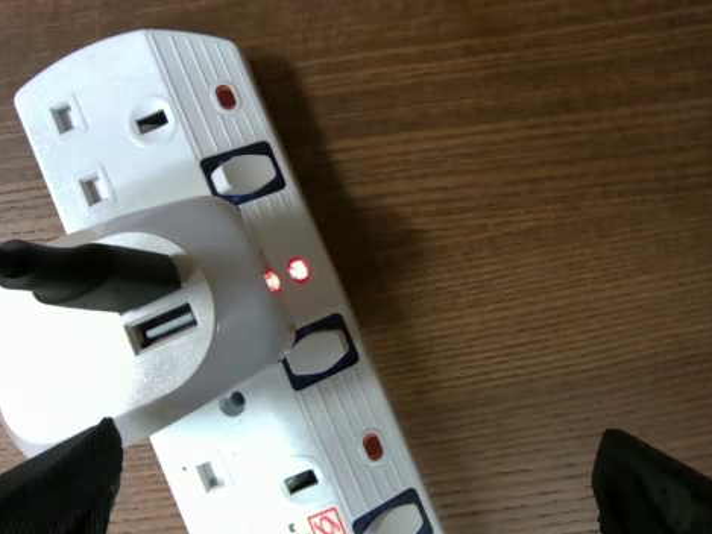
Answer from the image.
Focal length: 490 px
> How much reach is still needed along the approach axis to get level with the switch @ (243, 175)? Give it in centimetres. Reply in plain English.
6.6 centimetres.
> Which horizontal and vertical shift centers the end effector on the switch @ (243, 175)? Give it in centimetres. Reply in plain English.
Move the gripper 3.3 centimetres left and 3.8 centimetres up.
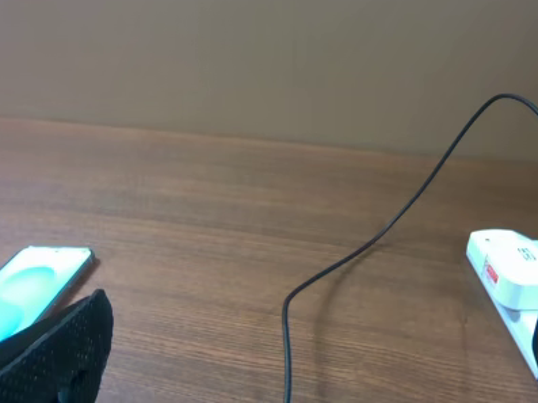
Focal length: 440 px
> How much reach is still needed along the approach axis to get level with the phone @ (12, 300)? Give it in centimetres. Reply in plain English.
18.5 centimetres.
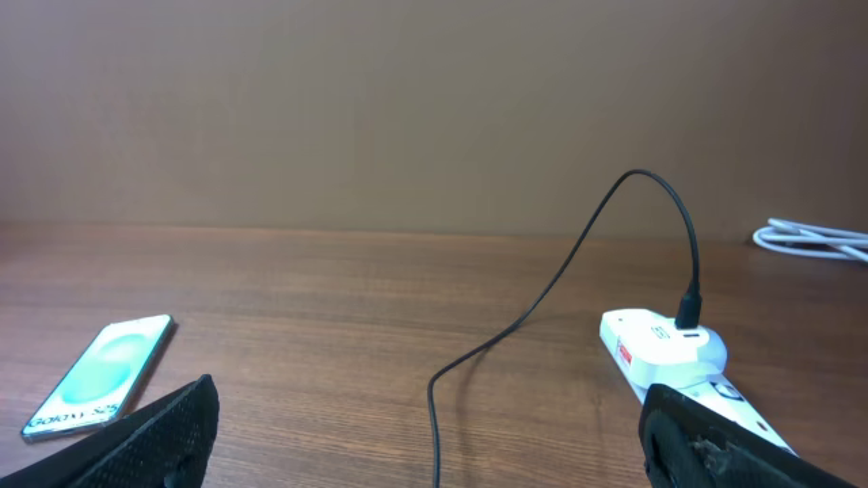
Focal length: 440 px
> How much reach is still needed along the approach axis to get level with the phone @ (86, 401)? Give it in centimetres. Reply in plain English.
19.1 centimetres.
